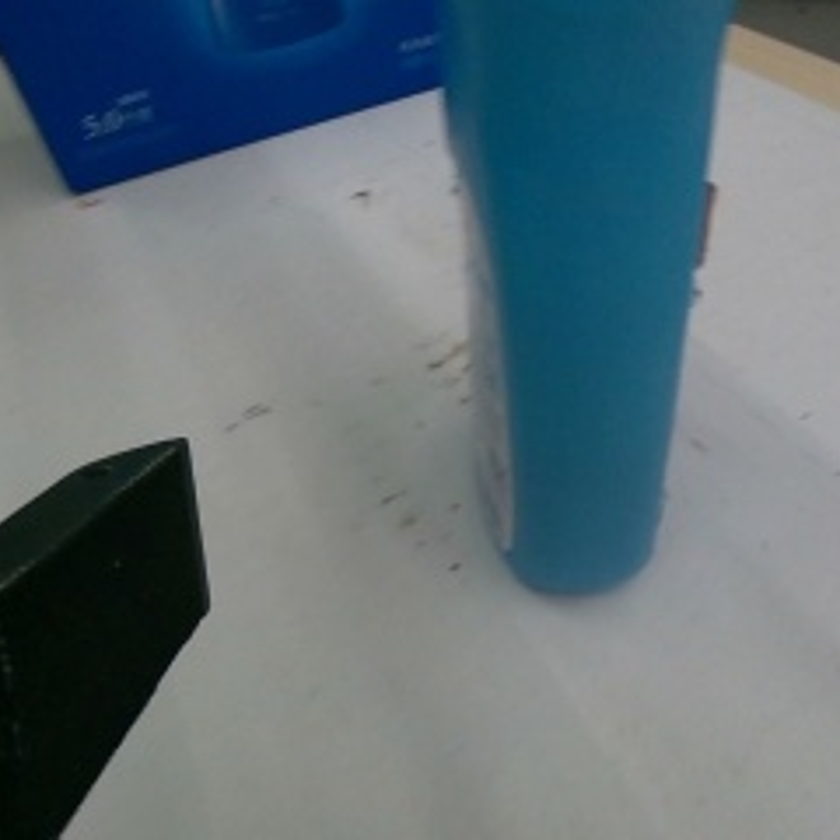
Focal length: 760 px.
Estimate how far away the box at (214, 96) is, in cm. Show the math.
Physical span ≈ 18.8 cm
Opposite edges: (22, 96), (404, 96)
Span in pixels = 404 − 22 = 382 px
Distance = focal length × physical span / span in pixels = 760 × 18.8 / 382 = 37.4 cm
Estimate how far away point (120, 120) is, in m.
0.362
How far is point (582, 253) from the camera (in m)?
0.132
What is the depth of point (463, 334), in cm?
28.4
